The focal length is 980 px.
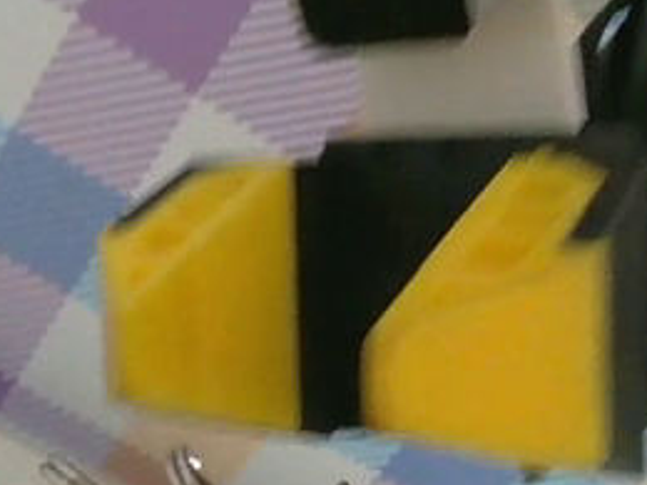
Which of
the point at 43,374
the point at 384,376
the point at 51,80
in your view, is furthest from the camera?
the point at 43,374

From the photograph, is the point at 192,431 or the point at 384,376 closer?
the point at 384,376

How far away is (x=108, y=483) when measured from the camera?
0.753 m

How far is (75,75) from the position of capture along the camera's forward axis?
2.043 feet

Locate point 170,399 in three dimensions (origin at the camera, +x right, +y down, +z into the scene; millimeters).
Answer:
(-26, 26, 166)

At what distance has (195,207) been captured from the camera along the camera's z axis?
0.190 metres

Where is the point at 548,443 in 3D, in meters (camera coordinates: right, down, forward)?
(0.032, 0.029, 0.139)

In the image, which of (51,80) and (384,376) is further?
(51,80)

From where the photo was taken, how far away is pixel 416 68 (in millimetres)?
216

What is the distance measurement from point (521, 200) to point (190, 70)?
477mm

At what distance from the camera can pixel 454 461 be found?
728mm

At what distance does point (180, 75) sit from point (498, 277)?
50.2 cm

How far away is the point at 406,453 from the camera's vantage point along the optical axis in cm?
72.8

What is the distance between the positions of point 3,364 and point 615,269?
0.642 m

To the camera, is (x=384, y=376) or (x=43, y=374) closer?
(x=384, y=376)

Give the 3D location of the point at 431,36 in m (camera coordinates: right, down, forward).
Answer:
(0.023, -0.043, 0.204)

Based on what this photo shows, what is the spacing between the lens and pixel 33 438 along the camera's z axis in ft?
2.443

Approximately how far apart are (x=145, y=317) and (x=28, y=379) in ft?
1.973

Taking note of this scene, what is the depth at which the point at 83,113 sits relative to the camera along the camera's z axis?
0.633 m

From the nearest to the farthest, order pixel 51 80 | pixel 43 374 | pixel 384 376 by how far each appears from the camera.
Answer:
pixel 384 376, pixel 51 80, pixel 43 374

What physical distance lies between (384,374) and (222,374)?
56 mm

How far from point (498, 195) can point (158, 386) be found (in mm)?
66

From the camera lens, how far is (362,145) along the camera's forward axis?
8.44 inches
